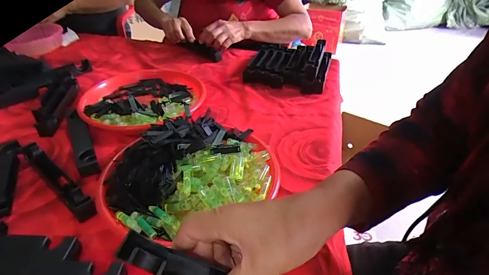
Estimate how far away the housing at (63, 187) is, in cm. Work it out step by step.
Opposite edges: (29, 143), (91, 217)
Physical size: about 14.3 cm
Size in the image = sqrt((91 - 29)^2 + (217 - 143)^2) = 97 px
Focal length: about 300 px
Distance = focal length * physical size / size in the image = 300 * 14.3 / 97 = 44.2 cm
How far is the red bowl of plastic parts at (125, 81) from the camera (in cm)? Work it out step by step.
Opposite edges: (83, 120), (199, 79)
Physical size: about 26.3 cm
Size in the image = sqrt((199 - 83)^2 + (120 - 79)^2) = 123 px
Distance = focal length * physical size / size in the image = 300 * 26.3 / 123 = 64.1 cm
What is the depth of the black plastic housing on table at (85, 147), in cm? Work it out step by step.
Opposite edges: (72, 109), (91, 175)
Physical size: about 12.0 cm
Size in the image = sqrt((91 - 72)^2 + (175 - 109)^2) = 69 px
Distance = focal length * physical size / size in the image = 300 * 12.0 / 69 = 52.2 cm
